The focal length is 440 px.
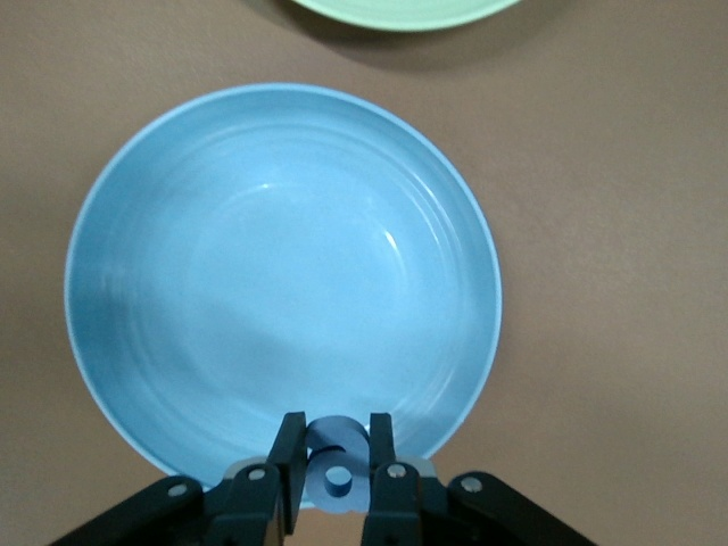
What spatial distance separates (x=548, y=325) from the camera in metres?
0.237

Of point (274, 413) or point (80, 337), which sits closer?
point (80, 337)

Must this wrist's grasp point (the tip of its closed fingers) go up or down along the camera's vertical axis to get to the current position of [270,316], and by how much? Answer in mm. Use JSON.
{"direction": "up", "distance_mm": 38}

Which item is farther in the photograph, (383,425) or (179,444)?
(179,444)

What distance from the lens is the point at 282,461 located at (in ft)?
0.411

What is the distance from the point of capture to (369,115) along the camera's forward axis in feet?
0.640

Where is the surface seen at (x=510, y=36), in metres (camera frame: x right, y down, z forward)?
(0.071, -0.117, 0.215)

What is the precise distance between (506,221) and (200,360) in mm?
175

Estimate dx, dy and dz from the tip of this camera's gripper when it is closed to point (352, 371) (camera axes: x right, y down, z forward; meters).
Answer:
(0.003, -0.009, 0.069)

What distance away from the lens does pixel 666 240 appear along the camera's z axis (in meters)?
0.233

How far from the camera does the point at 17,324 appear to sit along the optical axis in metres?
0.226

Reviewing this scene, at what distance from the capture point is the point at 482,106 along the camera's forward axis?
219 mm

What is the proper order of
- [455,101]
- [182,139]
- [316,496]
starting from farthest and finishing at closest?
[455,101], [182,139], [316,496]

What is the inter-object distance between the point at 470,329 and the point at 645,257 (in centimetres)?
10.5

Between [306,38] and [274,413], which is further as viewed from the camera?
[274,413]

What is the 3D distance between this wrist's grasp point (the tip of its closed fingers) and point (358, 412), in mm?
72

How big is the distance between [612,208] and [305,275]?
0.164 metres

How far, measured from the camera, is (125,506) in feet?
0.335

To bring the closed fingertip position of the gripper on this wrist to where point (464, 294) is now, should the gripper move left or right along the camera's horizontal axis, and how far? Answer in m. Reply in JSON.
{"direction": "right", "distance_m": 0.060}

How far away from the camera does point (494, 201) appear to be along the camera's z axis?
0.226 metres

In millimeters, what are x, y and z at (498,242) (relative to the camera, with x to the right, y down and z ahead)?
(69, -17, 230)

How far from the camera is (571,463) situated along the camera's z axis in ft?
0.818

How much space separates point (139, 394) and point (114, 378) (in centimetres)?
1.5

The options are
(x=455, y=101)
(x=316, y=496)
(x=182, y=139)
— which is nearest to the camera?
(x=316, y=496)

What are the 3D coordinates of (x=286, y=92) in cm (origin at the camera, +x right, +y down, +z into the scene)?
(-3.5, -7.8, 18.9)

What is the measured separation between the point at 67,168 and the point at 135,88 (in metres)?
0.053

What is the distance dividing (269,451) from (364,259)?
0.375 ft
